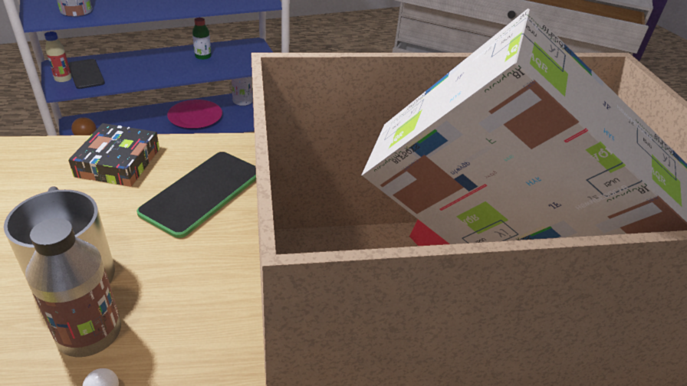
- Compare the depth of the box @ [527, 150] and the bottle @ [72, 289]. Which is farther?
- The bottle.
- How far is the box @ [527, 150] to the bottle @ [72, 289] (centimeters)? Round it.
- About 37 cm.
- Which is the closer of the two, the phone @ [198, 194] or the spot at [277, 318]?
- The spot at [277, 318].
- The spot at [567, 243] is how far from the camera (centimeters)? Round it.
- About 33 cm.
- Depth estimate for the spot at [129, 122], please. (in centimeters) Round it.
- About 172 cm.
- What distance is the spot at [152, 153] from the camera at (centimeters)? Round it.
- About 72 cm.
